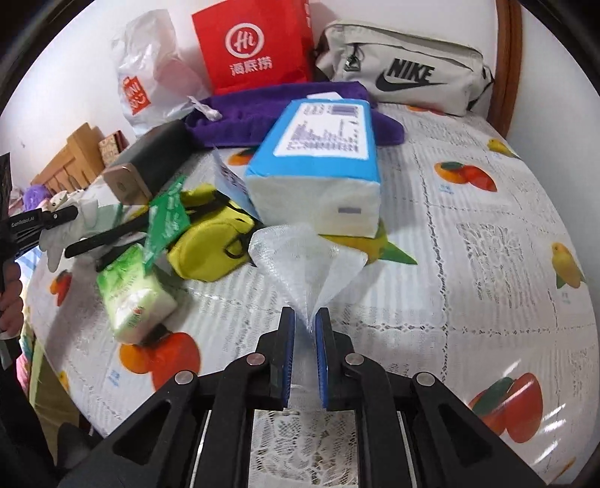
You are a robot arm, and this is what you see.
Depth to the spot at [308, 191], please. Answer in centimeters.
roughly 14.1cm
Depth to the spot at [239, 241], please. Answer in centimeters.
roughly 15.5cm
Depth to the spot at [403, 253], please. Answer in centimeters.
roughly 15.7cm
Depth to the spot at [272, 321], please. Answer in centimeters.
roughly 13.8cm
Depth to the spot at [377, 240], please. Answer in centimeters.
roughly 16.6cm
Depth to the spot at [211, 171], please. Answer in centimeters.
roughly 25.8cm
